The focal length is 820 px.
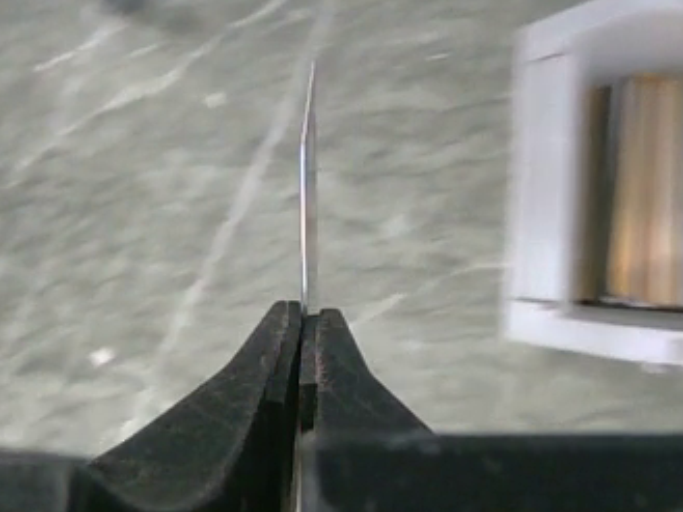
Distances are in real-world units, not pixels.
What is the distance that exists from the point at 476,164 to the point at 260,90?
104 mm

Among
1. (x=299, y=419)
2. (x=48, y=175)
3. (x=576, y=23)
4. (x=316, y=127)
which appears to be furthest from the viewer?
(x=48, y=175)

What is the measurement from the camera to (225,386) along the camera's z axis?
0.103 metres

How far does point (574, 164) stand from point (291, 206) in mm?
126

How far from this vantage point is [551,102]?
0.971 ft

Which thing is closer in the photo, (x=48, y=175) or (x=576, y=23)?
(x=576, y=23)

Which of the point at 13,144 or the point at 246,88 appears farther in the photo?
the point at 13,144

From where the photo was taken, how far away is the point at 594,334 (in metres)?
0.268

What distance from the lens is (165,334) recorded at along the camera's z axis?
37.5 centimetres

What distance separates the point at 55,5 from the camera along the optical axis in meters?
0.397

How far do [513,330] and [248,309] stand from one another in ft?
0.404

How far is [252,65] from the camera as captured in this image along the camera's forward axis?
1.215 feet

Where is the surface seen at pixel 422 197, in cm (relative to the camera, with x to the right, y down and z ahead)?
(3.5, -2.5, 34.9)

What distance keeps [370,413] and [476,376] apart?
0.839ft

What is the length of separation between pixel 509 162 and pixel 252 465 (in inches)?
11.01

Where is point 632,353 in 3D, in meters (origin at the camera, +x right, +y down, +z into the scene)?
(0.091, 0.030, 0.257)

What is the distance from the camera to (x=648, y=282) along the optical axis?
304mm

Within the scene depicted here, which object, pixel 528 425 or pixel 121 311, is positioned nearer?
pixel 528 425

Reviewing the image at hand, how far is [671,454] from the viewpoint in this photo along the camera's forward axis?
0.034 m

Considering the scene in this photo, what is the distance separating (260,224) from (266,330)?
0.239 m

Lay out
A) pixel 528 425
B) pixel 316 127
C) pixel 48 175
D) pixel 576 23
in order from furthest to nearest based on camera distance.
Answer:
pixel 48 175 > pixel 316 127 > pixel 528 425 > pixel 576 23

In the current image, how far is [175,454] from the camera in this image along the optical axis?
8.1cm

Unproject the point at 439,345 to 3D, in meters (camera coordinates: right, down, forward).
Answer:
(0.041, 0.037, 0.345)
